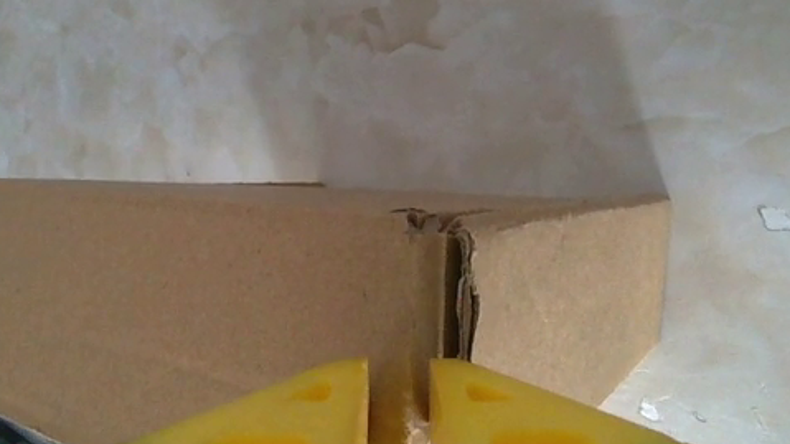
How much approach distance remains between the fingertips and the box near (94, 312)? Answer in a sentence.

Along the tool axis, the box sits beyond the tool tip by 3.5cm.

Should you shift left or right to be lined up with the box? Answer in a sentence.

Compared with the jaws, the box is off to the left.

